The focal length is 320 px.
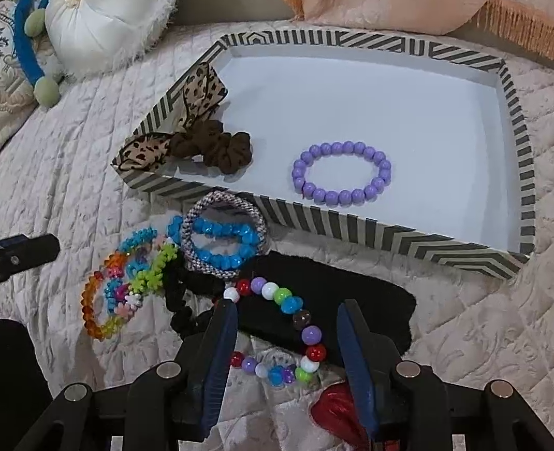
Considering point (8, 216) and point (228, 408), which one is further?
point (8, 216)

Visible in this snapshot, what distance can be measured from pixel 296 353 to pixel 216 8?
59.6 cm

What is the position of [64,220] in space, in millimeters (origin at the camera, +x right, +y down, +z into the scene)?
(-228, -6, 288)

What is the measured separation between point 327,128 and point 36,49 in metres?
0.701

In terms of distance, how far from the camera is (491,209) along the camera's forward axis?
0.631 ft

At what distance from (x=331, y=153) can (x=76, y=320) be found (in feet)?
0.817

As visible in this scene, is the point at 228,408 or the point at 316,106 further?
the point at 316,106

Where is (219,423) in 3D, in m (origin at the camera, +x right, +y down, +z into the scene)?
(-0.034, 0.116, 0.159)

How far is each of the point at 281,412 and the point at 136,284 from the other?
13.4cm

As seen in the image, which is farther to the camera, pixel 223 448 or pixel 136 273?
pixel 136 273

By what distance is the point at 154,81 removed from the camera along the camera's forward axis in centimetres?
40.4

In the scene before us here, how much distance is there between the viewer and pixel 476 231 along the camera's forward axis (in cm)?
18.7

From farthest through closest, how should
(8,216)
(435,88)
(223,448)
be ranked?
(8,216) → (435,88) → (223,448)

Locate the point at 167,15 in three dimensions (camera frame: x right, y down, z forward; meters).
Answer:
(-0.172, -0.328, 0.401)

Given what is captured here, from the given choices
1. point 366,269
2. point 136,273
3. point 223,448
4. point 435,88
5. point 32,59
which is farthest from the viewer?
point 32,59

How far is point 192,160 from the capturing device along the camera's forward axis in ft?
0.918

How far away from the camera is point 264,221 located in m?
0.211

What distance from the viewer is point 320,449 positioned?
0.464 ft

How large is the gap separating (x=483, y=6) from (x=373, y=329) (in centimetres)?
38.6

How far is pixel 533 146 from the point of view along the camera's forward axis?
0.212 meters

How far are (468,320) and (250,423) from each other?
0.142m

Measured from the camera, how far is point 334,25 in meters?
0.385

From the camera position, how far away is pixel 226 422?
159 millimetres
